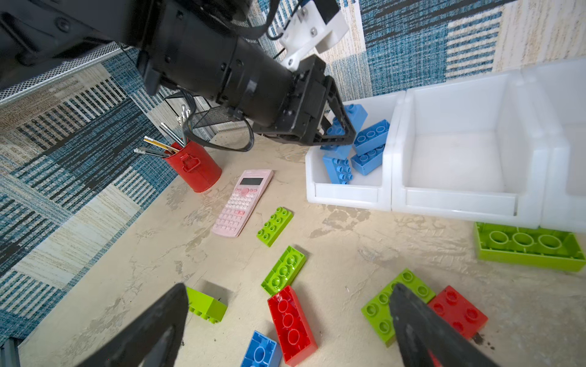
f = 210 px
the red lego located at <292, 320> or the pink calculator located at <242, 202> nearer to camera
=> The red lego.
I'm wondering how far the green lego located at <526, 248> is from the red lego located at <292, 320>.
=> 23.1cm.
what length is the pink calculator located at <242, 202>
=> 15.3cm.
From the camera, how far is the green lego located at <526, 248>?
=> 18.4cm.
